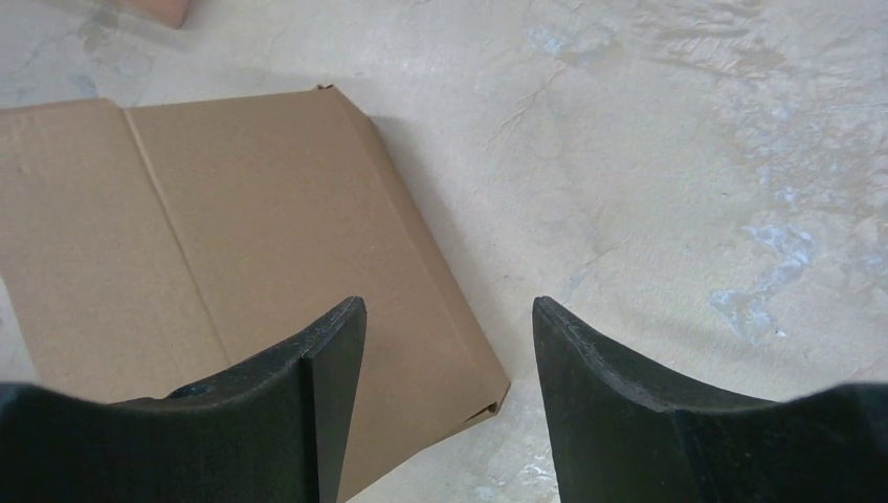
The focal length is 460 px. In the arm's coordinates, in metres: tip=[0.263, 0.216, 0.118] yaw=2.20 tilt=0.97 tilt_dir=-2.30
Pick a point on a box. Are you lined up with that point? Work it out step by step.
Box: at (201, 217)
Where the gripper would land, going straight down: (508, 294)
Gap right in the image ≈ -0.097 m
Gap up in the image ≈ 0.033 m
Image right, in the arm's axes = (cos(yaw), sin(yaw)) = (cos(2.20), sin(2.20)) = (-0.589, 0.808)
Image up, in the arm's axes = (-sin(yaw), cos(yaw)) = (-0.808, -0.589)
Move = gap right · image right + gap up · image up = -0.097 · (-0.589, 0.808) + 0.033 · (-0.808, -0.589) = (0.030, -0.098) m
New position = tip + move = (0.263, 0.216) + (0.030, -0.098) = (0.293, 0.118) m
Length of the move = √(0.030² + (-0.098)²) = 0.102 m
Lined up (within 0.02 m)? 0.102 ≥ 0.02, so no
